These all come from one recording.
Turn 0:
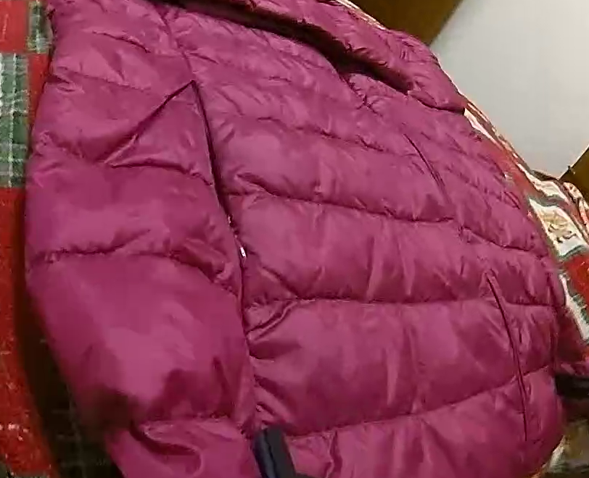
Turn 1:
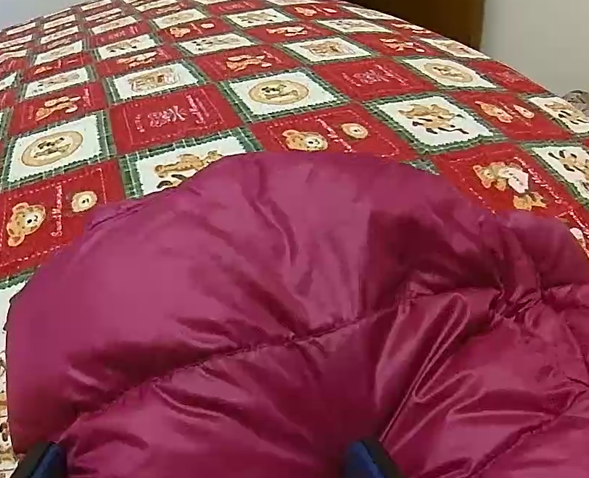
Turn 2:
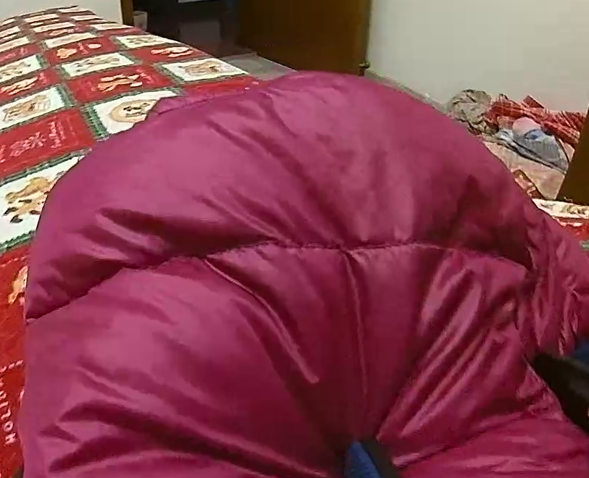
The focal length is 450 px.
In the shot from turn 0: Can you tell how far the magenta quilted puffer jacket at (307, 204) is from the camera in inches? 7.7 in
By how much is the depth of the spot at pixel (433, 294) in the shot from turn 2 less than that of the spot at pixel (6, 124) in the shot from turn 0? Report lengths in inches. 1.1 in
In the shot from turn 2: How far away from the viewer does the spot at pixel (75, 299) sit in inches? 3.8 in
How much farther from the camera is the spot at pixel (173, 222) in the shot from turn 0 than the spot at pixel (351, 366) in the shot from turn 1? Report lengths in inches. 0.9 in
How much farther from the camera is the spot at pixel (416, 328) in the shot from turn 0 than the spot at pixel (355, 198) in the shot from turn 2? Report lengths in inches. 2.9 in
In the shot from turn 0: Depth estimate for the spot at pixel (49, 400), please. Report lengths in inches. 3.7 in
